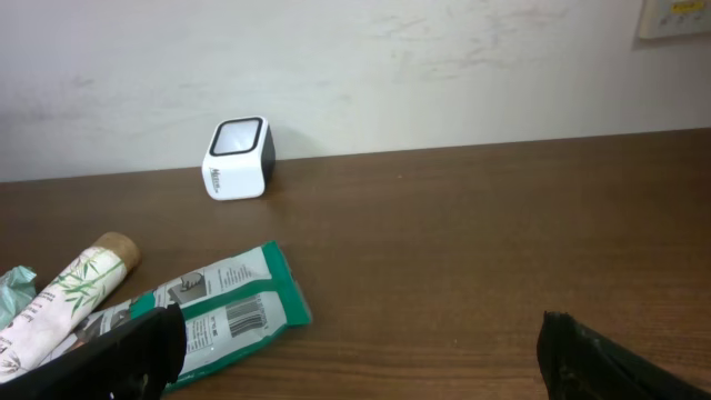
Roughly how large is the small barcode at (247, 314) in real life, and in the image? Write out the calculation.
Real size ≈ 3.1 cm
Edge pixels: (228, 321), (263, 310)
Apparent size = √((263 - 228)² + (321 - 310)²) = 37 px
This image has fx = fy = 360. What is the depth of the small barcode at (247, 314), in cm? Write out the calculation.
Distance from the camera = focal length × real size / apparent size = 360 × 3.1 / 37 = 30.2 cm
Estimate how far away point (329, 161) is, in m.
0.61
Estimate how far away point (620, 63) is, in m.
0.51
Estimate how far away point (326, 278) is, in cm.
36.5
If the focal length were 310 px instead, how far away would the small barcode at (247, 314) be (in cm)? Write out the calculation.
Distance from the camera = focal length × real size / apparent size = 310 × 3.1 / 37 = 26.0 cm
